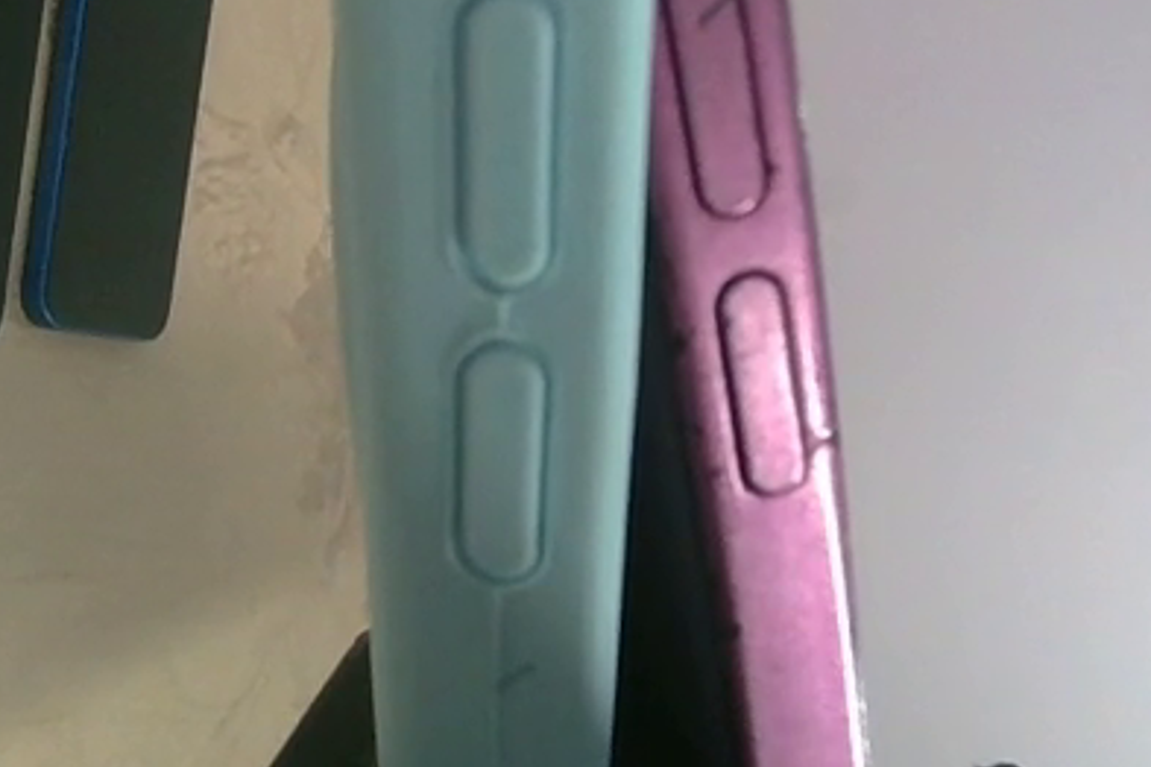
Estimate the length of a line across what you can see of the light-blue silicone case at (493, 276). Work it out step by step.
Real size ~ 1.3 cm
Endpoints: (341, 276), (639, 276)
Size in pixels = 639 - 341 = 298 px
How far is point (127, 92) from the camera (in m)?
0.360
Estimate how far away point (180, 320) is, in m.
0.417
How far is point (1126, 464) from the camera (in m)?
0.707
